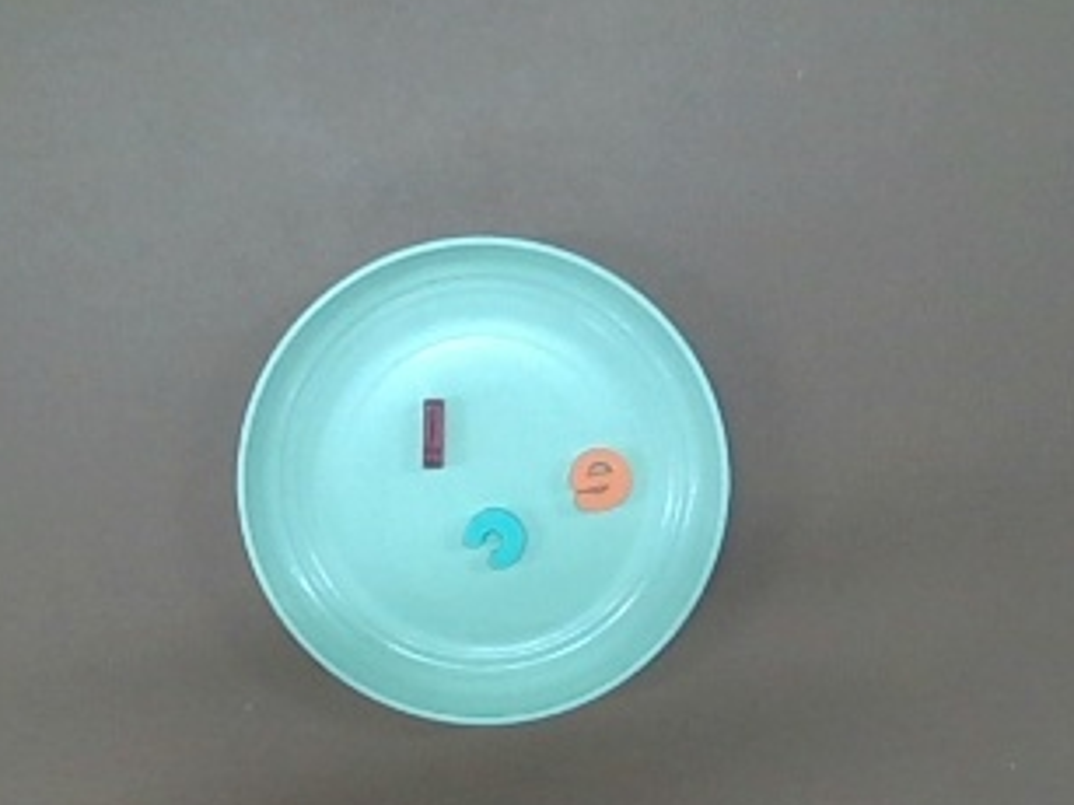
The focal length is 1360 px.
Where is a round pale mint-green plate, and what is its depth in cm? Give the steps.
Location: (547, 362)
Edge pixels: (239, 481), (725, 481)
Span in the image = 725 - 239 = 486 px
Physical span: about 19.7 cm
Depth = focal length * physical span / span in the image = 1360 * 19.7 / 486 = 55.1 cm
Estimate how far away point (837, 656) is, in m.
0.588
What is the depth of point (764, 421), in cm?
56.7
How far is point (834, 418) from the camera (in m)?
0.567
